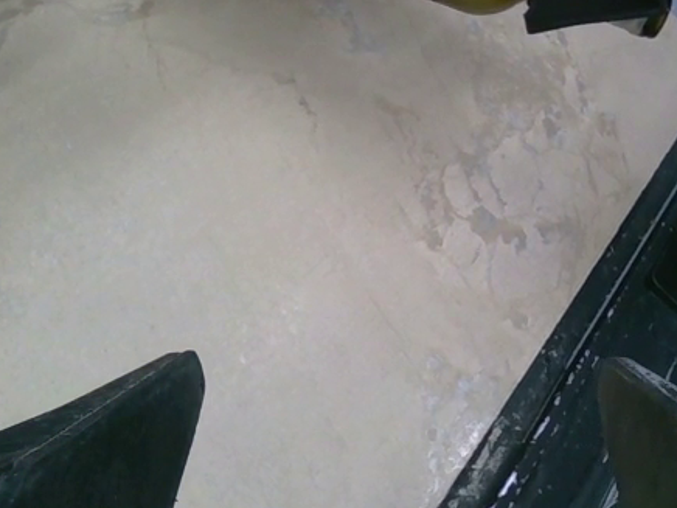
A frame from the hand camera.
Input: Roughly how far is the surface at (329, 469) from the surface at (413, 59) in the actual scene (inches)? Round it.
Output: 13
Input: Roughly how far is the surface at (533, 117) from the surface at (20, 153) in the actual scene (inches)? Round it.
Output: 15
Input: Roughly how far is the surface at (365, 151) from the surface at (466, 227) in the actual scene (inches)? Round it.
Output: 4
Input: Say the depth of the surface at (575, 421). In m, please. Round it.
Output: 0.43
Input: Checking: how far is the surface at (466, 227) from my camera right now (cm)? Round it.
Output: 47
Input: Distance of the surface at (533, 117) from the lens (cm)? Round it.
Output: 54
